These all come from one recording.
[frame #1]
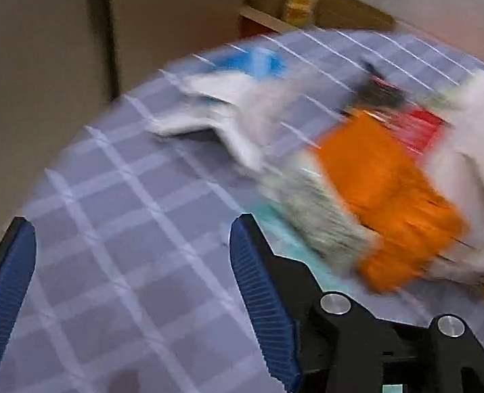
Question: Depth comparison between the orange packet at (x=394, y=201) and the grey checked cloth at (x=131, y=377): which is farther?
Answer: orange packet

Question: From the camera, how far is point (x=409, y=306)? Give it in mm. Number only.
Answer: 203

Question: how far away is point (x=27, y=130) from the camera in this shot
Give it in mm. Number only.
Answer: 796

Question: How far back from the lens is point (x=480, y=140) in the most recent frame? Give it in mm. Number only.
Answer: 218

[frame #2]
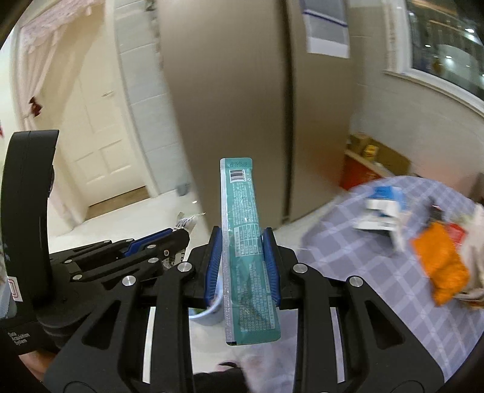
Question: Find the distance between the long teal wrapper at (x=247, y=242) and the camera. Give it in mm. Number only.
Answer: 121

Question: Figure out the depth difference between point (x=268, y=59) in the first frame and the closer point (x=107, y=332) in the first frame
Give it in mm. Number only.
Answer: 119

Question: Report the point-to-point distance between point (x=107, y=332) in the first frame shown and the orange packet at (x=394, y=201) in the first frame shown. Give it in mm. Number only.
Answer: 153

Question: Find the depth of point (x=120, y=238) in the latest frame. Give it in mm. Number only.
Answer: 1111

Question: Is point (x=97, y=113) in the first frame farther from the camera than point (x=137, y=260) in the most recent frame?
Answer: Yes

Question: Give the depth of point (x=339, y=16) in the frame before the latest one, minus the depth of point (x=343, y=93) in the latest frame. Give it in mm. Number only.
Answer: 515

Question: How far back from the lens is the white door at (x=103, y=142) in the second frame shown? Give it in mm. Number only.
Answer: 1257

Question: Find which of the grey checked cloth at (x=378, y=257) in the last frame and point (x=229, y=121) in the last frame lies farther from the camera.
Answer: point (x=229, y=121) in the last frame

